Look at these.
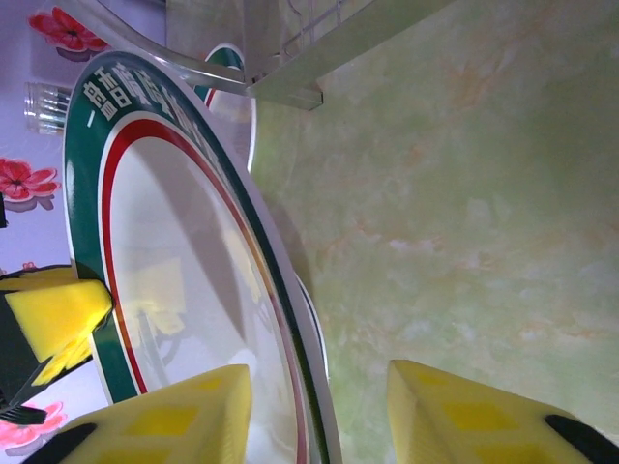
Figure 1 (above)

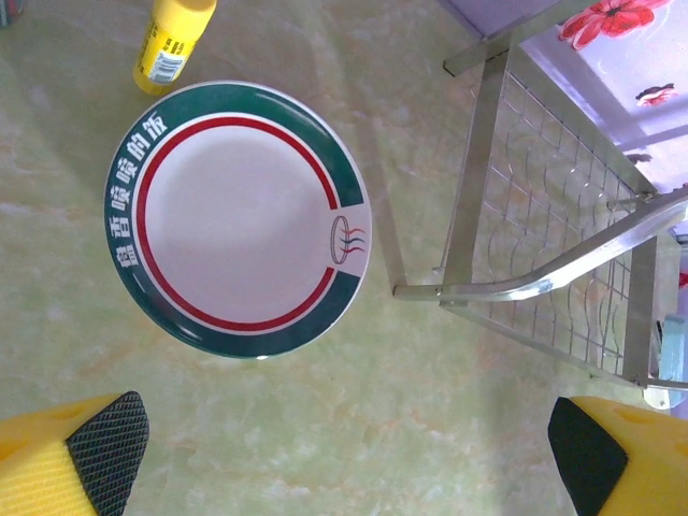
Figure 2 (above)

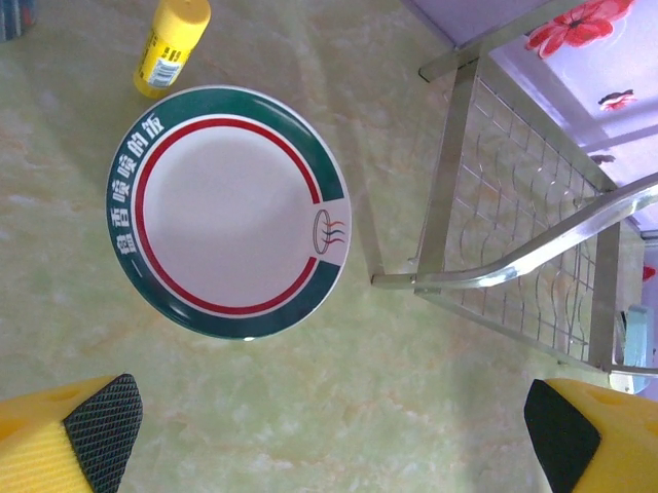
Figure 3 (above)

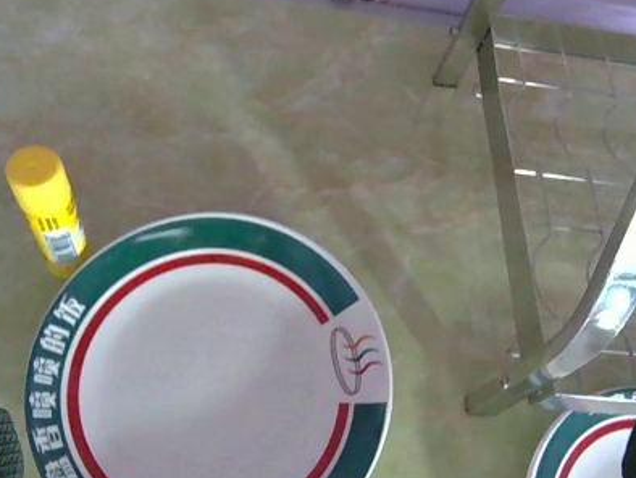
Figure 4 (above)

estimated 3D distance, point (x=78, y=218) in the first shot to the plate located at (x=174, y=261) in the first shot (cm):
6.4
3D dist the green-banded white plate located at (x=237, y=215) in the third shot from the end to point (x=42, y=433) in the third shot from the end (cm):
25.4
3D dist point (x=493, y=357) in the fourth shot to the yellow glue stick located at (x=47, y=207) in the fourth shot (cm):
28.1
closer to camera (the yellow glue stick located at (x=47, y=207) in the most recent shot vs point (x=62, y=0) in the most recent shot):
yellow glue stick located at (x=47, y=207) in the most recent shot
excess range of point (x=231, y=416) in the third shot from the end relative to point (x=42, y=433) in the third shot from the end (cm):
23.6
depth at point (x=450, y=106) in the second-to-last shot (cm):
43.7
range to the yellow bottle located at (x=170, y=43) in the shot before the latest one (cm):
23.9
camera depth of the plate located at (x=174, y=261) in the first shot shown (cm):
14.3
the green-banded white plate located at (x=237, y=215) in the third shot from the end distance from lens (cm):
31.5
